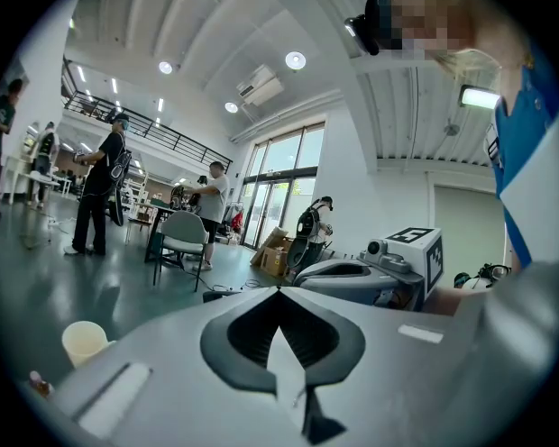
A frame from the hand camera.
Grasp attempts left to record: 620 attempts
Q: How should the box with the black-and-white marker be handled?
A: Gently, without scratching the marker
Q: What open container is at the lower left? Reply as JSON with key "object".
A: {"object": "cup"}
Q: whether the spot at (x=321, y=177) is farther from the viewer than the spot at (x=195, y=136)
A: no
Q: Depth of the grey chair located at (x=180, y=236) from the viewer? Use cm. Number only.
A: 108
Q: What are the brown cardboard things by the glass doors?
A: They are cardboard boxes.
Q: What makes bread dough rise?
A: Yeast
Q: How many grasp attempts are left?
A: There are 620 grasp attempts left to record.
